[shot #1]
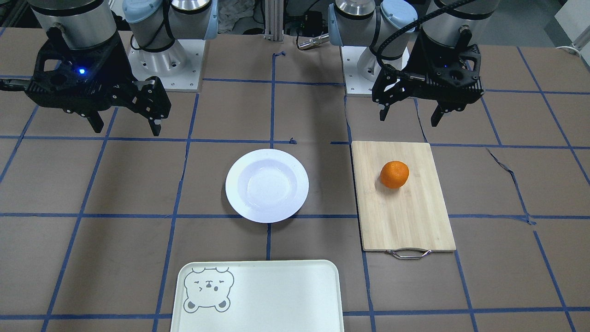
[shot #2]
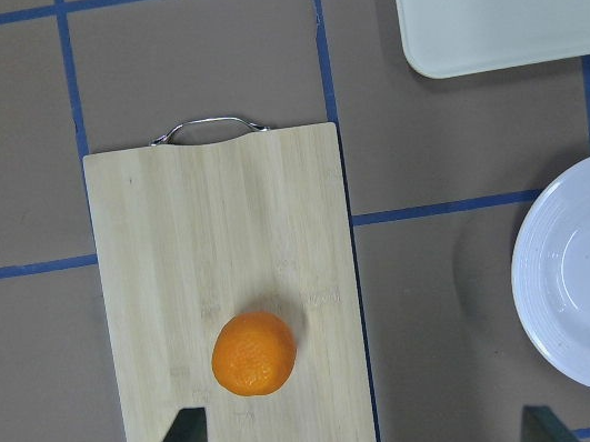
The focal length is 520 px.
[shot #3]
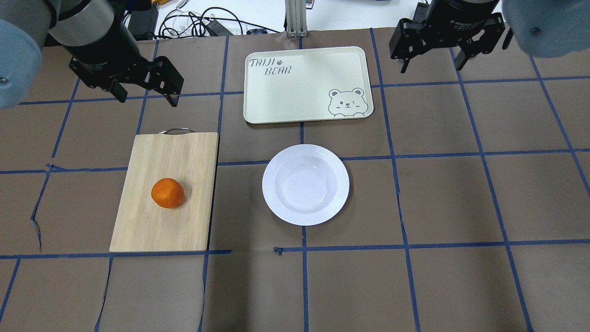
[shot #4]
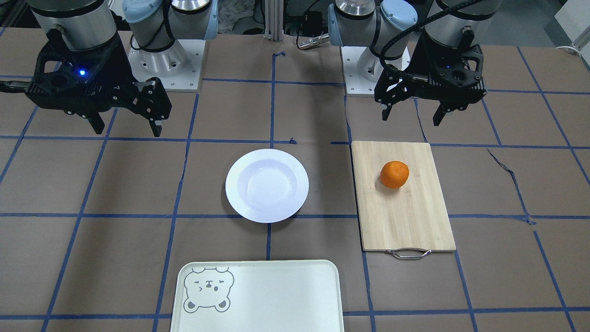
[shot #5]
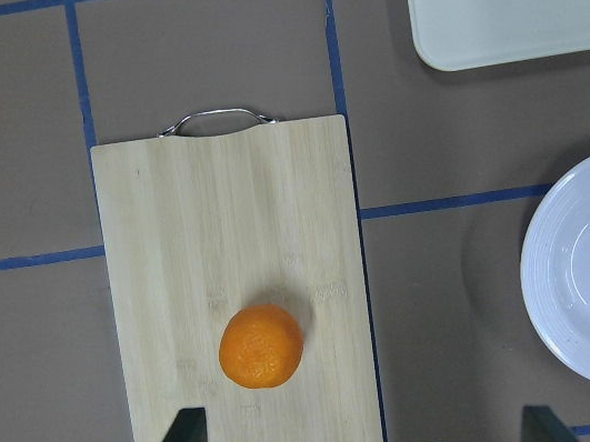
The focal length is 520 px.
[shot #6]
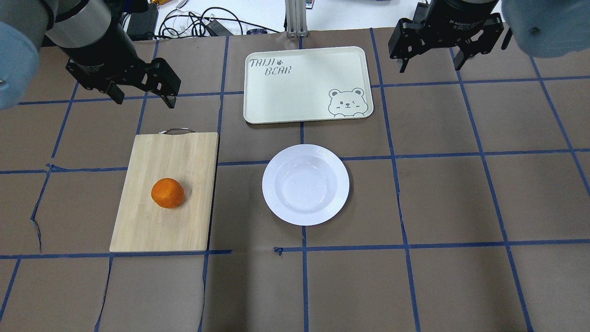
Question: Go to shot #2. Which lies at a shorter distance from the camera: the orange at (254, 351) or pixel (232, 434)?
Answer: the orange at (254, 351)

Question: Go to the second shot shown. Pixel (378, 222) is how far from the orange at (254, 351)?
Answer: approximately 17.0 cm

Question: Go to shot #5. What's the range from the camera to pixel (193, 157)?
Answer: approximately 48.9 cm

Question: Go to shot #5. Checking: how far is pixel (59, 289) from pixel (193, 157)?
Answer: approximately 18.7 cm

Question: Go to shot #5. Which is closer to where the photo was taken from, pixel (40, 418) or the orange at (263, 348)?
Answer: the orange at (263, 348)

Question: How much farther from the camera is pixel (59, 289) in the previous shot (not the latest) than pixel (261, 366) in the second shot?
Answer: 9.5 cm

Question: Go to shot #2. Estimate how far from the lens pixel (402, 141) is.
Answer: approximately 48.5 cm

